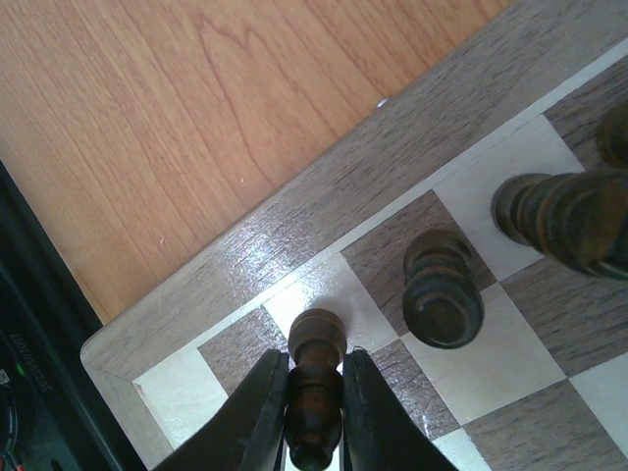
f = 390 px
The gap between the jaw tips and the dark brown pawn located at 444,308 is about 47 millimetres.
